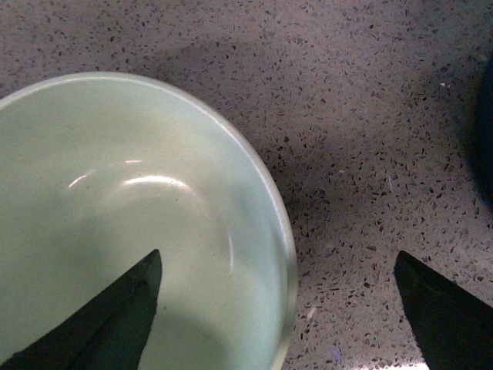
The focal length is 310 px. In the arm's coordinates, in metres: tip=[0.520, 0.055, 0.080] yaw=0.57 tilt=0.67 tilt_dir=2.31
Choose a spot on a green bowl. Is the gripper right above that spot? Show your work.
Green bowl: pixel (120, 167)
Where the gripper would land: (270, 257)
Gap right in the picture ≈ -0.068 m
Gap up in the picture ≈ 0.035 m
Picture right, in the arm's axes = (cos(yaw), sin(yaw)) = (cos(0.57), sin(0.57)) = (0.842, 0.540)
Picture up, in the arm's axes = (-sin(yaw), cos(yaw)) = (-0.540, 0.842)
Move = gap right × picture right + gap up × picture up = -0.068 × (0.842, 0.540) + 0.035 × (-0.540, 0.842) = (-0.076, -0.007) m
Target = tip + move = (0.520, 0.055) + (-0.076, -0.007) = (0.444, 0.048) m
Length of the move = √((-0.076)² + (-0.007)²) = 0.076 m
Lined up (within 0.02 m)? 0.076 ≥ 0.02, so no
